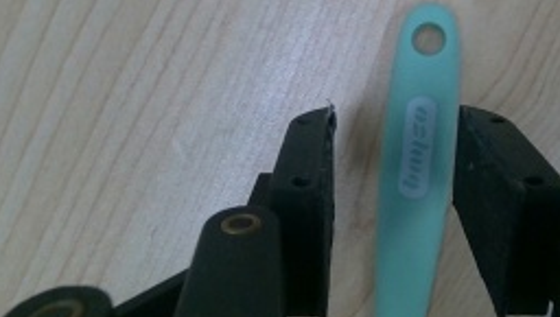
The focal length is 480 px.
Query: What's the camera depth reading for the teal handle at x=418, y=175, in centimeters? Round it. Don't use digits.
Result: Eleven centimetres.
Query: For pixel x=530, y=175 and pixel x=340, y=208, whose distance to the camera is larger?
Result: Pixel x=340, y=208.
Query: I need to know: is pixel x=267, y=224 nearer the camera than pixel x=55, y=47 is? Write 1 for yes and 0 for no.
Result: 1
Query: Quick one: depth of pixel x=442, y=186, in centimeters? Round it. Don't use digits.
Result: Eleven centimetres.
